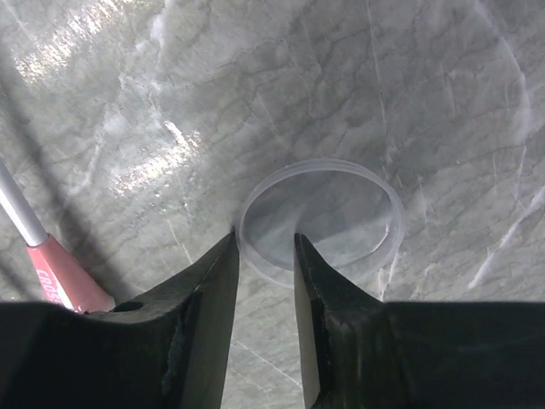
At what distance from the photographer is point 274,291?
17.2 centimetres

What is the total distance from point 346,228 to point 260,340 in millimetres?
92

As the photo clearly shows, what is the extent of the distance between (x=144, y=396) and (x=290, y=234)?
9.9 centimetres

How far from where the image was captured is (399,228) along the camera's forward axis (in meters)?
0.148

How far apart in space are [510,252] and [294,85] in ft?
0.416

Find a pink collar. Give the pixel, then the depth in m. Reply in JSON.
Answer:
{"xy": [61, 277], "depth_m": 0.139}

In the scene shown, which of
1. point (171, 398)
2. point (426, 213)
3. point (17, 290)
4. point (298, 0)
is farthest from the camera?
point (17, 290)

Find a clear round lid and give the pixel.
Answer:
[379, 187]

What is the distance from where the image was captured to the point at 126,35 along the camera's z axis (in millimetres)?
101

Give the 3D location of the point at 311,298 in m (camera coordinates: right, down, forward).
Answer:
(0.009, 0.021, 0.081)

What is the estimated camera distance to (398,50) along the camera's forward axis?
0.104 metres

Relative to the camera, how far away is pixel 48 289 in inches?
5.54

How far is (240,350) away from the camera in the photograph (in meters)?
0.204

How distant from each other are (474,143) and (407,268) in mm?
66

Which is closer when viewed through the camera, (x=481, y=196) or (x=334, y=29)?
(x=334, y=29)

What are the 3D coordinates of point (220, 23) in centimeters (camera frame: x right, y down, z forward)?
(-1.5, -5.2, 9.9)

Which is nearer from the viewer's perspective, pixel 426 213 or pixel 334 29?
pixel 334 29

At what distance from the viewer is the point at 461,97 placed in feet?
0.370

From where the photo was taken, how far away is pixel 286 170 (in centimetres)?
13.0
